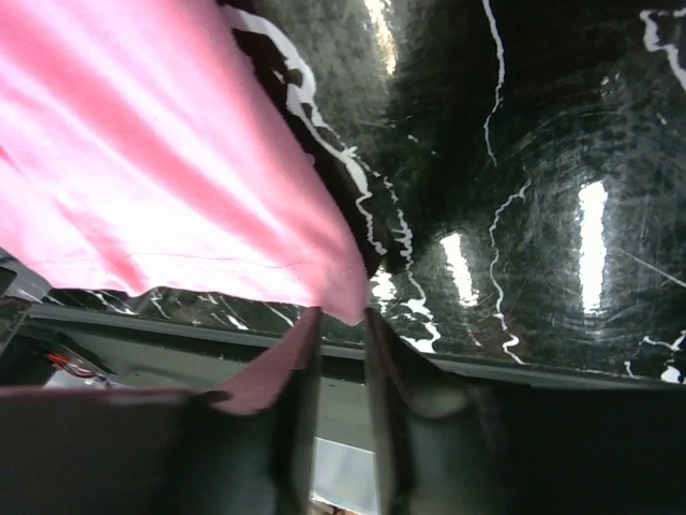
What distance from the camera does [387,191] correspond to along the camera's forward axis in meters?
0.116

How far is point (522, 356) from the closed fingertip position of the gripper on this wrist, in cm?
6.9

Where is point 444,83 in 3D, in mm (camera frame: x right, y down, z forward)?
(20, -37, 87)

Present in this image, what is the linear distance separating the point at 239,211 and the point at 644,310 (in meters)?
0.122

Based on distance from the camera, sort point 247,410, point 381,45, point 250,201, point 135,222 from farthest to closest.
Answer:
1. point 135,222
2. point 250,201
3. point 381,45
4. point 247,410

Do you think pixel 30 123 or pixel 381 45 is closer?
pixel 381 45

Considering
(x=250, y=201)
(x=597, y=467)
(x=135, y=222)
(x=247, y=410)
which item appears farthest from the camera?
(x=135, y=222)

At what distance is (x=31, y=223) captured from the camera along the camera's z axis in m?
0.200

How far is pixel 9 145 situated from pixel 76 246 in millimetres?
64

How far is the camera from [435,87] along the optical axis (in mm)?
88

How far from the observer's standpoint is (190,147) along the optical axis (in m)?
0.118

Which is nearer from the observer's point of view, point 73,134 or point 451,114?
point 451,114

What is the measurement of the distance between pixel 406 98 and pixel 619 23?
0.040m

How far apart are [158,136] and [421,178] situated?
7.6 cm

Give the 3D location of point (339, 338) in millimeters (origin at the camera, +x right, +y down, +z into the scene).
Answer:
(-4, 36, 199)

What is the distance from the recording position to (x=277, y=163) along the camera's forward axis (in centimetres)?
10.9

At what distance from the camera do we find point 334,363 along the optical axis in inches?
9.32

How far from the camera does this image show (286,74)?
0.098 m

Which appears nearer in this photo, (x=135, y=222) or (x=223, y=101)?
(x=223, y=101)

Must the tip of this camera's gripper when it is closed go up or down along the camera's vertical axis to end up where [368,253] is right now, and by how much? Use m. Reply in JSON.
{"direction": "up", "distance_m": 0.022}

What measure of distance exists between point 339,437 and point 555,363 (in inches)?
8.65

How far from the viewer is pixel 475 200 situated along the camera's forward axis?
0.107 m

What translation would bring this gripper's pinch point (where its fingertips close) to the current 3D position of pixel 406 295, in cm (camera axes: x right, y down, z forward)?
(2.3, -0.7, 0.2)

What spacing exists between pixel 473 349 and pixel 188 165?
0.401 feet

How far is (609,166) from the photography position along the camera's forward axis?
3.47 inches

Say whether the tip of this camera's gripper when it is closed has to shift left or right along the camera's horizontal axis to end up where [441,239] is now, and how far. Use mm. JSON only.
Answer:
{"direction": "right", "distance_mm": 29}

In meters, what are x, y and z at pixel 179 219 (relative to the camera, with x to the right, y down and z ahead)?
(-0.059, -0.015, 0.147)
